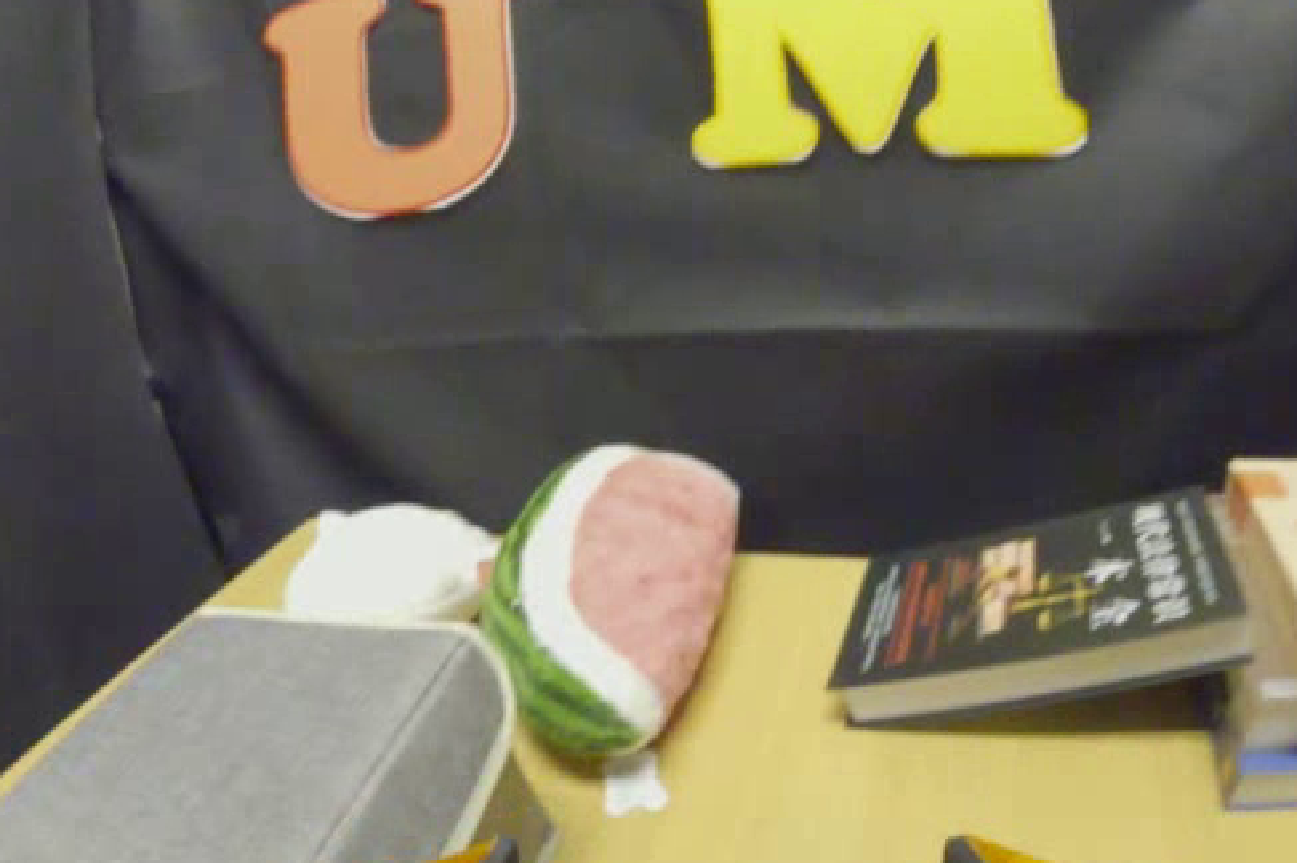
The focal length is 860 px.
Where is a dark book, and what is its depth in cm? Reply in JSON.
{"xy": [1085, 605], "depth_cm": 48.9}
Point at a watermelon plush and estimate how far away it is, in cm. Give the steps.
Pixel: (611, 571)
Edge pixels: (497, 564), (710, 631)
Size in pixels = sqrt((710 - 497)**2 + (631 - 564)**2) = 223 px
True size ~ 14.4 cm
Distance from the camera = focal length * true size / size in pixels = 860 * 14.4 / 223 = 55.5 cm
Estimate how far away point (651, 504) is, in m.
0.599
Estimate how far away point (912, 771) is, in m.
0.485
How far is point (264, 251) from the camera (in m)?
0.858
